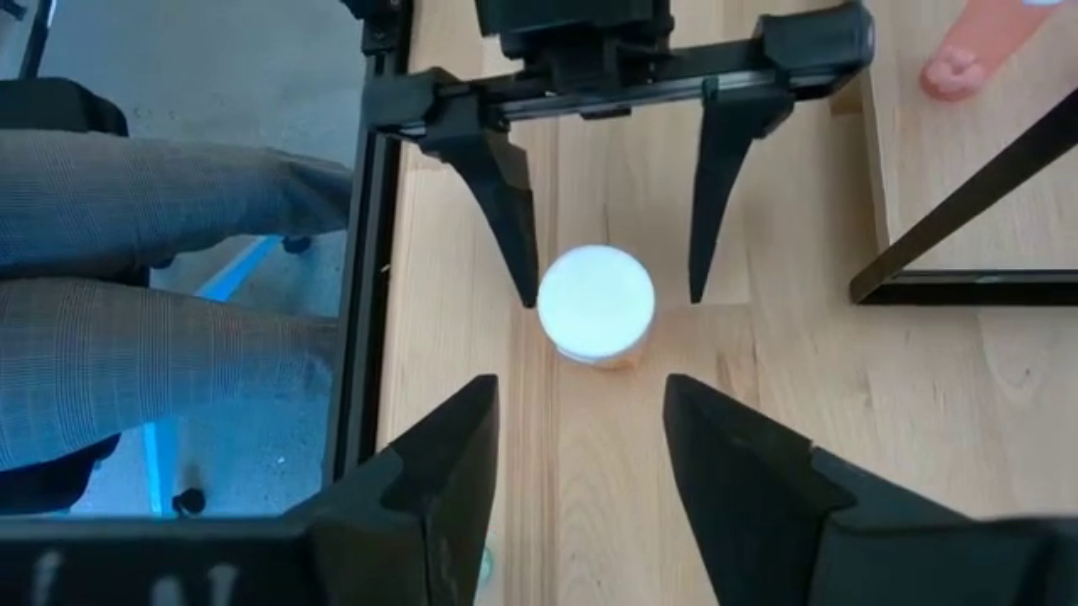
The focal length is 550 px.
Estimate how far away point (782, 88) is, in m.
0.181
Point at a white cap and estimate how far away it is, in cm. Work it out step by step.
Location: (597, 292)
Edges: (554, 345), (637, 261)
Apparent span = sqrt((637 - 554)**2 + (345 - 261)**2) = 118 px
Actual span ~ 4.6 cm
Depth = focal length * actual span / apparent span = 550 * 4.6 / 118 = 21.4 cm
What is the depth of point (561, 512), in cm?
25.9
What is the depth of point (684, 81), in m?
0.199
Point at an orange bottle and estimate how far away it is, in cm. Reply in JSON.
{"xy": [974, 34], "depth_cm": 19.7}
